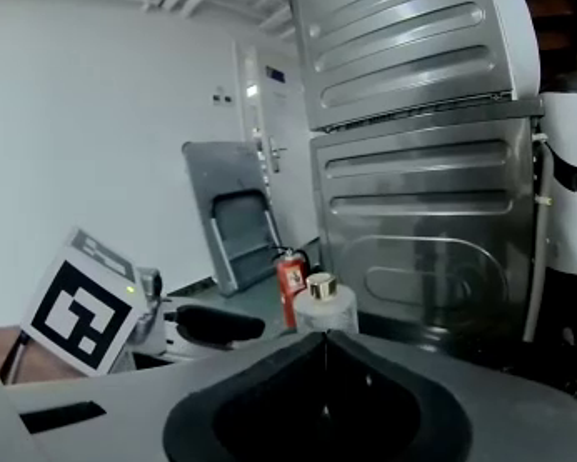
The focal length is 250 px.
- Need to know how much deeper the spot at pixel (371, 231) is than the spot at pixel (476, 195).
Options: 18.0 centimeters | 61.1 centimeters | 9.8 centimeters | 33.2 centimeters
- 18.0 centimeters
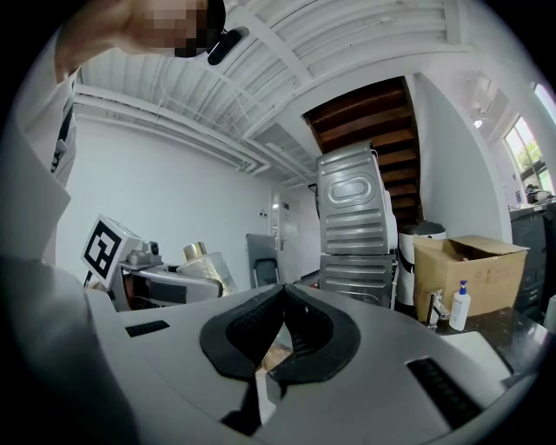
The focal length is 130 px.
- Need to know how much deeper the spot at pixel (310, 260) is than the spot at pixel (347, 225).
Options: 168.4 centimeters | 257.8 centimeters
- 257.8 centimeters
